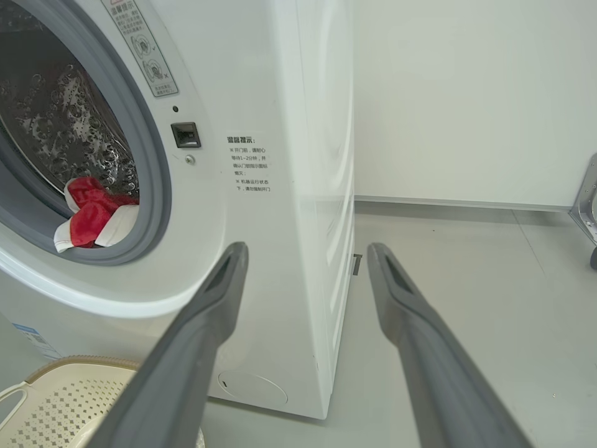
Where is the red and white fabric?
It is inside the drum of the washing machine, at the opening.
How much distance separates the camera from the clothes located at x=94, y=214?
415 millimetres
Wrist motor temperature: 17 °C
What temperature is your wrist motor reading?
17 °C
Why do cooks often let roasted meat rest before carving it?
Resting helps the meat keep more of its juices when it is cut.
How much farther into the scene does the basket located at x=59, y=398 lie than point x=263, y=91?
234 millimetres
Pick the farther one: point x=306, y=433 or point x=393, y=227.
point x=393, y=227
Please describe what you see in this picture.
My two gray gripper fingers are in front of an open white front-loading washing machine with red and white fabric in its drum, and a cream plastic basket sits on the gray floor.
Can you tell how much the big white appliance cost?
No, I can't tell its price.
